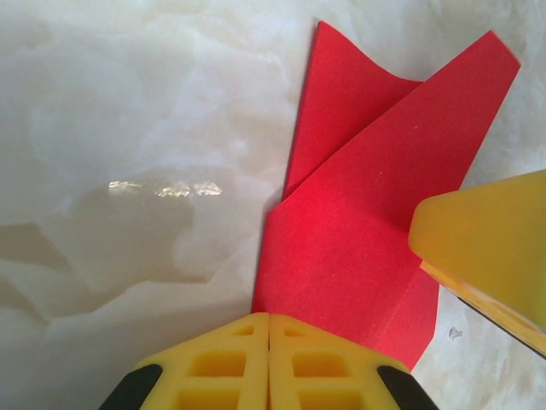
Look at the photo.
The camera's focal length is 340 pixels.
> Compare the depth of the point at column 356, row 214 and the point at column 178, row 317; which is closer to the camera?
point at column 178, row 317
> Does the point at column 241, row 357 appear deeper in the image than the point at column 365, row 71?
No.
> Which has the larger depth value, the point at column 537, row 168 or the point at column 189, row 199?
point at column 537, row 168
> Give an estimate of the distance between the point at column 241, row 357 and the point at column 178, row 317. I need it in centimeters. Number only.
2.0
